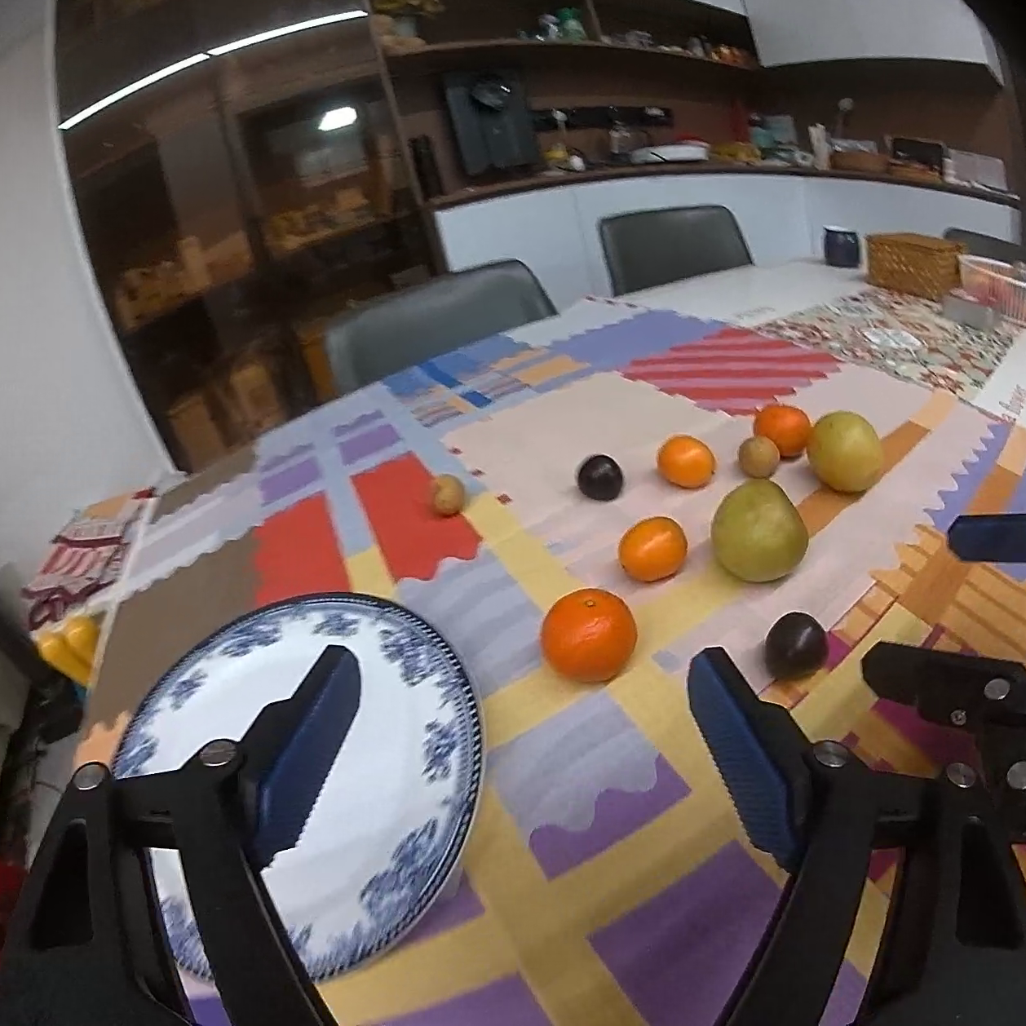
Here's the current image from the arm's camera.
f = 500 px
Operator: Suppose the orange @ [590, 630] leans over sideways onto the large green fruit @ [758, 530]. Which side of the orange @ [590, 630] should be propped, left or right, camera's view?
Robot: Right.
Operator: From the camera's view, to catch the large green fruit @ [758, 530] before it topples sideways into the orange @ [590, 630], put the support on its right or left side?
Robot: Left.
